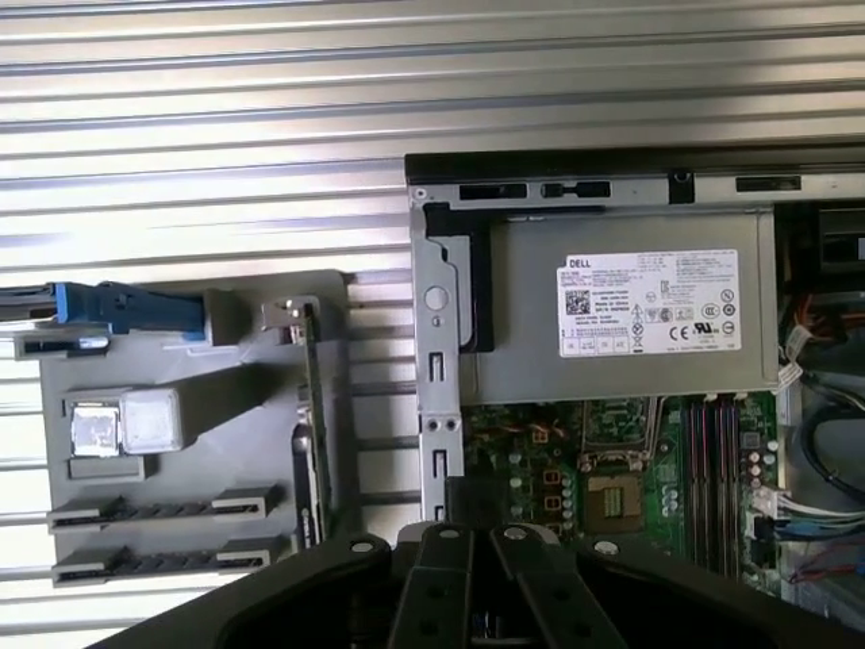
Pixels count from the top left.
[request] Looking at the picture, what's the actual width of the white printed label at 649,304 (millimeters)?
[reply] ~43 mm.
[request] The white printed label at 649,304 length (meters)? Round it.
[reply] ~0.08 m.
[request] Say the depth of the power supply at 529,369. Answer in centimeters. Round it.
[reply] ~22 cm.
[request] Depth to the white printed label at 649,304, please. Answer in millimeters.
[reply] ~224 mm.
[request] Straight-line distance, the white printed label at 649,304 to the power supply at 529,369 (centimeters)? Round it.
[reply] ~6 cm.
